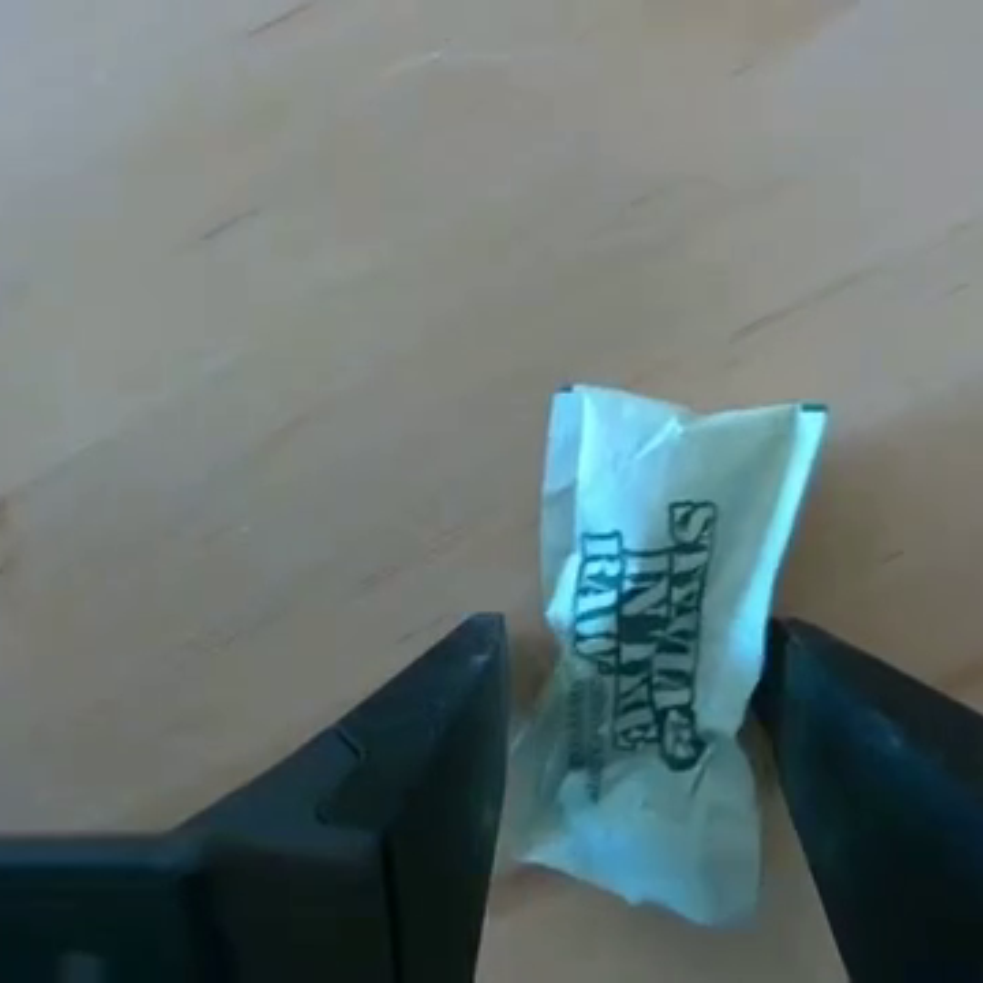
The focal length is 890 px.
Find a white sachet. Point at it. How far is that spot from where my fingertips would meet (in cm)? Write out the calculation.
Where the fingertips would meet: at (643, 655), depth: about 11.0 cm
White sachet: at (673, 487), depth: about 8.9 cm
Forward = object depth - fingertip depth = 8.9 - 11.0 = -2.1 cm
Right of the fingertips: about 0.1 cm
Down from the fingertips: about -2.0 cm
Distance = sqrt(forward^2 + right^2 + down^2) = sqrt((-2.1)^2 + 0.1^2 + (-2.0)^2) = 2.9 cm
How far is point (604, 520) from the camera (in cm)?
9.1
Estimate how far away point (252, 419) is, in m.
0.10
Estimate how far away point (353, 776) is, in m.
0.07
